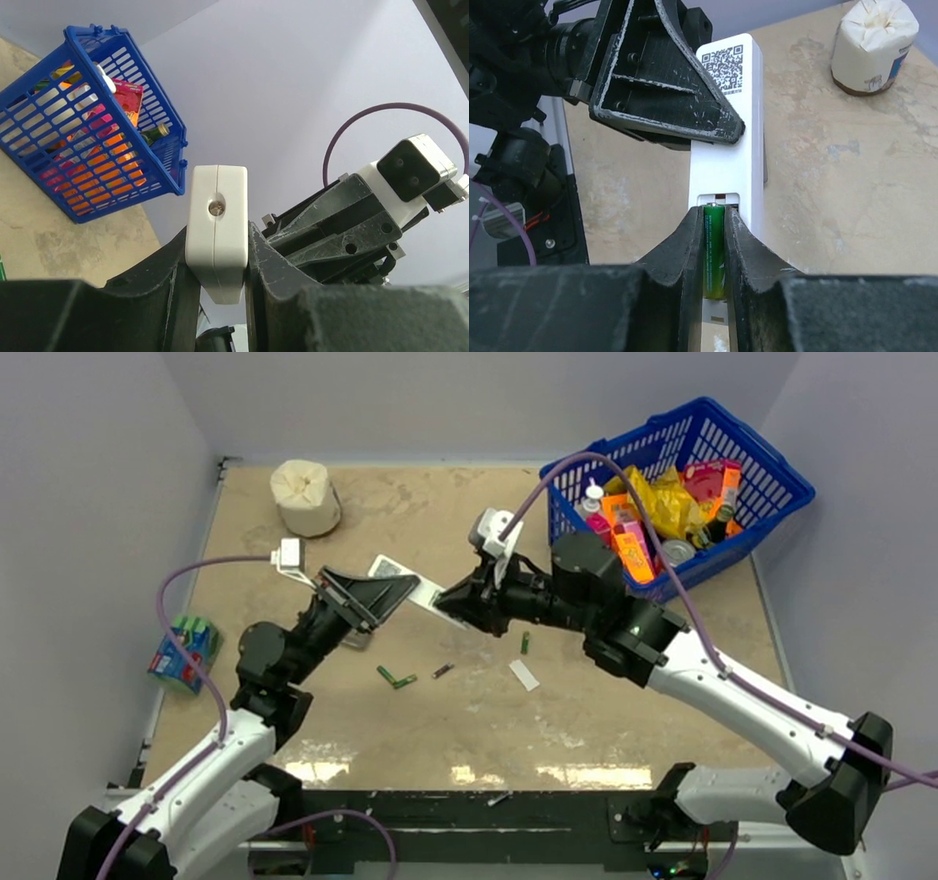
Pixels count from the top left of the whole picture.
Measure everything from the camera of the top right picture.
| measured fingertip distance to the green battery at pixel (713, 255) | 2.0 centimeters |
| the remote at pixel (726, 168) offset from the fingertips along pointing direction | 2.0 centimeters |
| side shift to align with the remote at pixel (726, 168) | 0.6 centimeters right |
